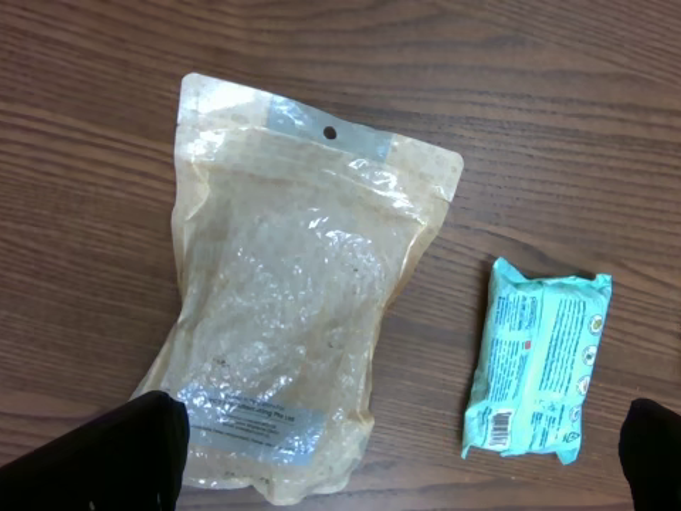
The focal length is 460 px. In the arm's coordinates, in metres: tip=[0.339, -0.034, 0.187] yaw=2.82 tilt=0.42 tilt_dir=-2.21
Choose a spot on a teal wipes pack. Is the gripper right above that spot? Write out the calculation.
Teal wipes pack: pixel (546, 311)
Spot straight below the gripper: (354, 301)
Gap right in the picture ~ 0.114 m
Gap up in the picture ~ -0.008 m
Picture right, in the arm's axes = (cos(yaw), sin(yaw)) = (cos(2.82), sin(2.82)) = (-0.949, 0.316)
Picture up, in the arm's axes = (-sin(yaw), cos(yaw)) = (-0.316, -0.949)
Move = gap right * picture right + gap up * picture up = 0.114 * (-0.949, 0.316) + (-0.008) * (-0.316, -0.949) = (-0.106, 0.044) m
New position = tip + move = (0.339, -0.034) + (-0.106, 0.044) = (0.233, 0.010) m
Length of the move = sqrt((-0.106)**2 + 0.044**2) = 0.115 m
Lined up (within 0.02 m)? 0.115 >= 0.02, so no
